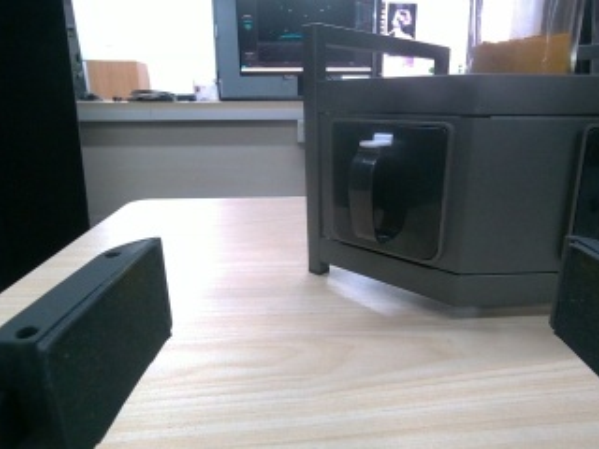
**Looking at this photo, would you say the surface at (49, 212) is nearer to the camera than the surface at (281, 300)?**
No.

**Depth reading at the surface at (272, 144) in feet? Digits only.**
5.2

**Would the surface at (197, 380) be more than 0.27ft from the camera in this shot?**
Yes.

**closer one? the surface at (364, 169) / the surface at (75, 124)**
surface at (364, 169)

**Depth reading at the surface at (12, 255) in feet? Digits only.**
4.2

**Find the distance between the surface at (49, 212) and the surface at (75, 124). (in feet) Digits only.**
0.9

